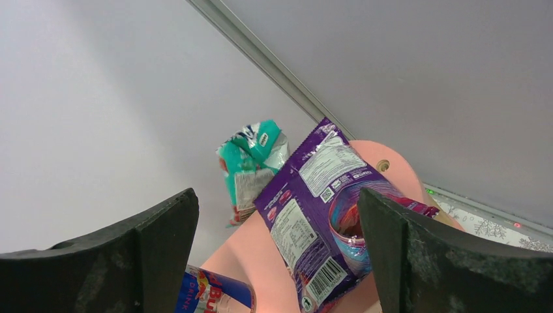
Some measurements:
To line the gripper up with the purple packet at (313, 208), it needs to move 0.031 m to the right.
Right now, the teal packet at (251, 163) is 0.174 m from the gripper tips.
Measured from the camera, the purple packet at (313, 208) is 0.252 m away.
